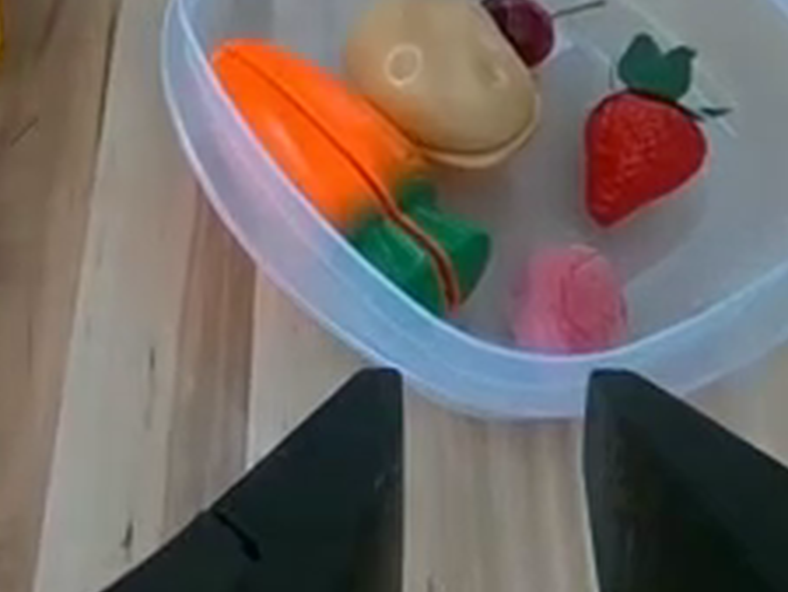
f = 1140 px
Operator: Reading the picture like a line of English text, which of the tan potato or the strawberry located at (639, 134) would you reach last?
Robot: The strawberry
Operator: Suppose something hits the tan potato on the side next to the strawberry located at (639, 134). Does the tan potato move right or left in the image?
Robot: Left
